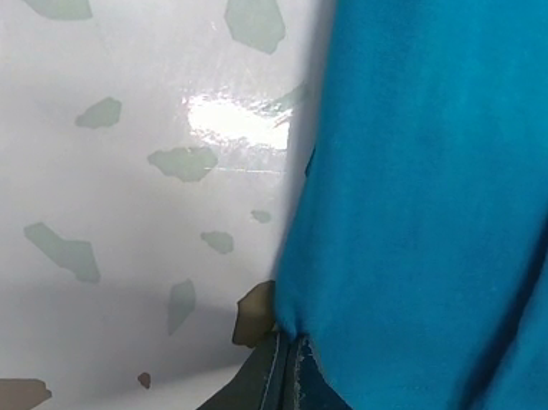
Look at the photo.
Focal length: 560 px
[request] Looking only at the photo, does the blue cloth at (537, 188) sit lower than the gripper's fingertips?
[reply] no
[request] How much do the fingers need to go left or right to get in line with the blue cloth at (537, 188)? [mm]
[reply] right: 69
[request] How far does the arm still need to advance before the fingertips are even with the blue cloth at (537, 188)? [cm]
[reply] 3.5
